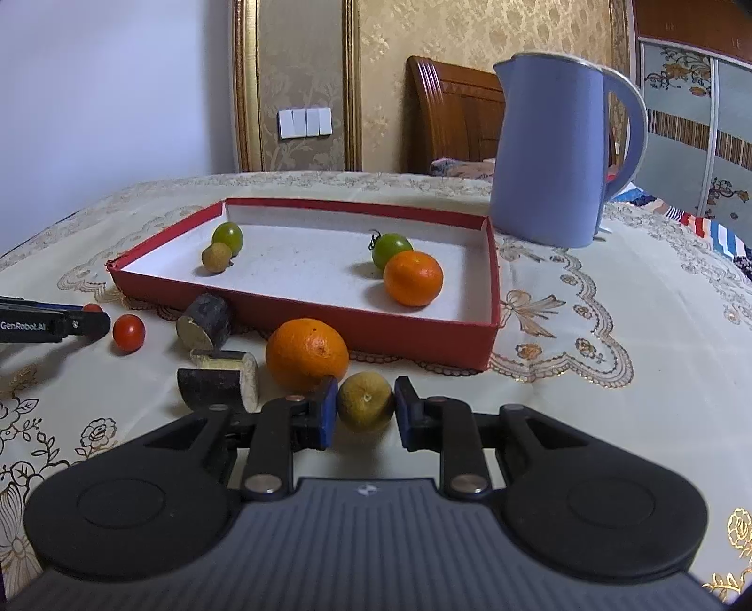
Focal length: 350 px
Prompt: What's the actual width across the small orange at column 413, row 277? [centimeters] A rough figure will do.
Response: The small orange at column 413, row 277 is approximately 4 cm in width.

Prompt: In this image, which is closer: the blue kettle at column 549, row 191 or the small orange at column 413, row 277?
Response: The blue kettle at column 549, row 191 and the small orange at column 413, row 277 differ in depth, and the closer of them is the small orange.

